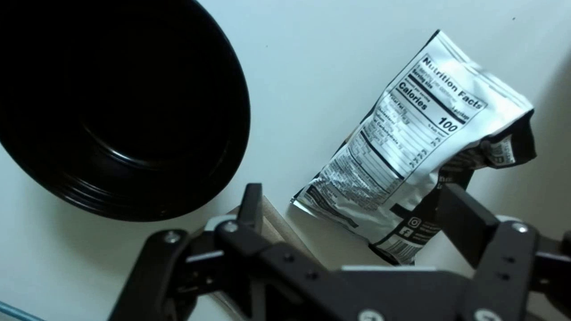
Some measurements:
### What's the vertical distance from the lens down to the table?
261 millimeters

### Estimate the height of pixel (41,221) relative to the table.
0 millimeters

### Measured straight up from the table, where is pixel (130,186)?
31 millimeters

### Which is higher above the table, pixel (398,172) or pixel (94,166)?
pixel (398,172)

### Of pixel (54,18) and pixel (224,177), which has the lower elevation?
pixel (54,18)

